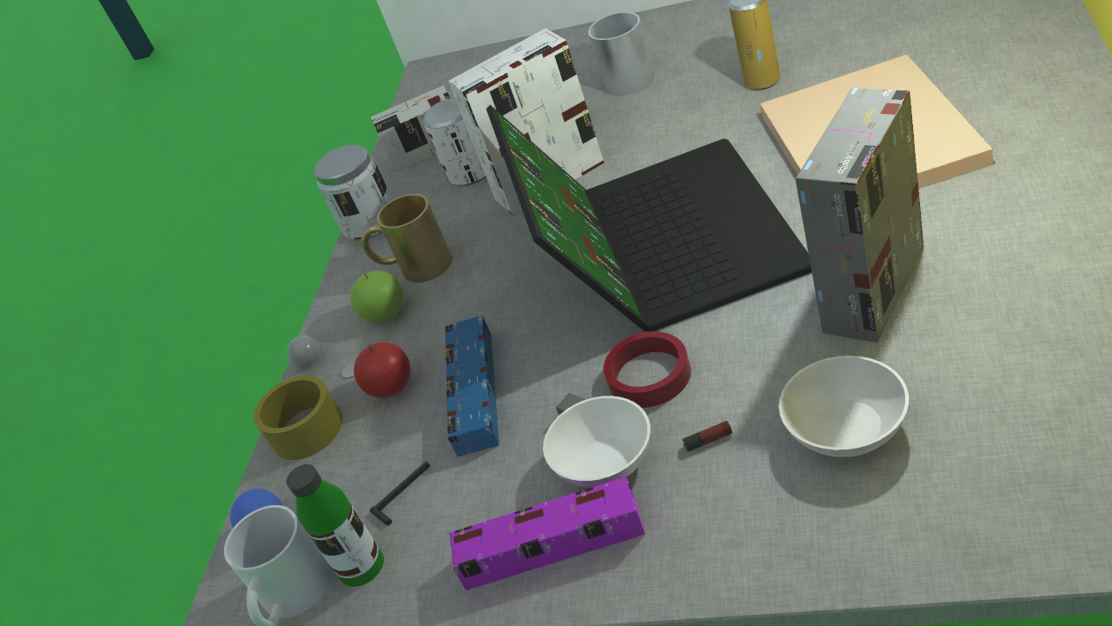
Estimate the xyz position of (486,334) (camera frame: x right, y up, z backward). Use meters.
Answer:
(-0.084, -0.026, -1.319)

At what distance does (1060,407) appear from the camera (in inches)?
40.77

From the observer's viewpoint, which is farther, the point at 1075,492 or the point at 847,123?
the point at 847,123

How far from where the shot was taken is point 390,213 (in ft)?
4.83

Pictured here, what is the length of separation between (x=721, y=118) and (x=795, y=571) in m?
0.77

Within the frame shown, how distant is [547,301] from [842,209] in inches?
17.00

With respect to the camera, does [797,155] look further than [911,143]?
Yes

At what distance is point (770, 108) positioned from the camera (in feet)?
4.93

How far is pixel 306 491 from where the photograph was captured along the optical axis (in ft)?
3.40

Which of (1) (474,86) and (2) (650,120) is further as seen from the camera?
(2) (650,120)

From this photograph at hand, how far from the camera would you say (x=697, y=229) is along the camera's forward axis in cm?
137.1

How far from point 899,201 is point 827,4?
678mm

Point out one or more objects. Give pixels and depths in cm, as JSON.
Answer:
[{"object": "jar", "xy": [352, 189], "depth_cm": 153.2}, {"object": "can", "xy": [755, 43], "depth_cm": 153.5}]

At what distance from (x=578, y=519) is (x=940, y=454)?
34.7 centimetres

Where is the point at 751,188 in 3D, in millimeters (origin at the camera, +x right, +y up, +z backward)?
(250, 159, -1402)

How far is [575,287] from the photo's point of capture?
54.13 inches

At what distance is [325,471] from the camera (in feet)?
4.12

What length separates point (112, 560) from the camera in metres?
2.33
